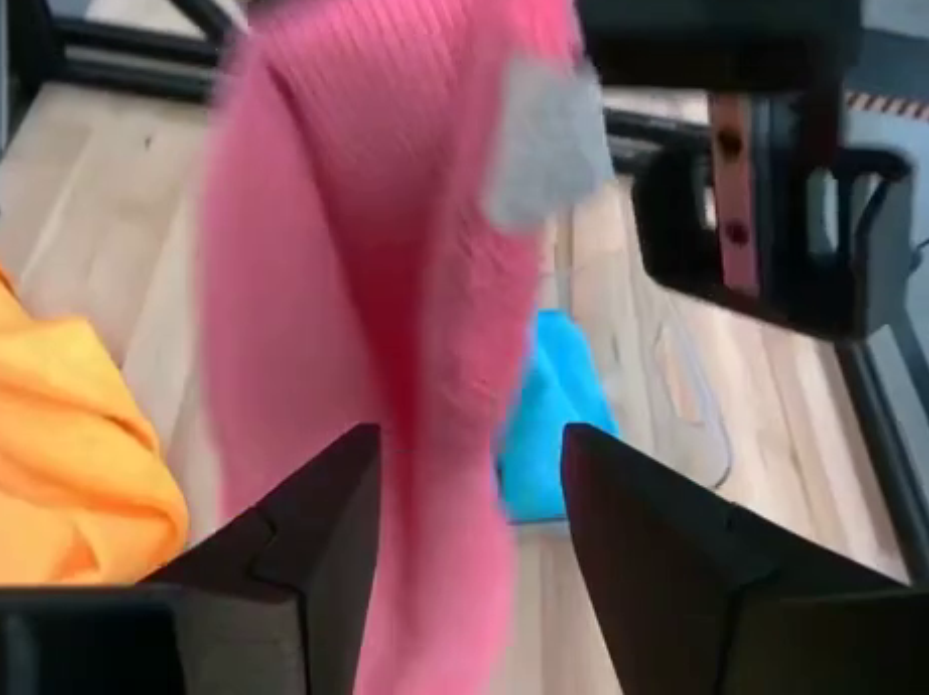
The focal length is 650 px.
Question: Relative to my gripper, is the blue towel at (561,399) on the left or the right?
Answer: right

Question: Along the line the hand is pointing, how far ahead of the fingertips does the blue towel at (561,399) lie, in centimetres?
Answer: 29.8 centimetres

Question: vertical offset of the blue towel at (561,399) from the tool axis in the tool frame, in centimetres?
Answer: down by 13.7 centimetres

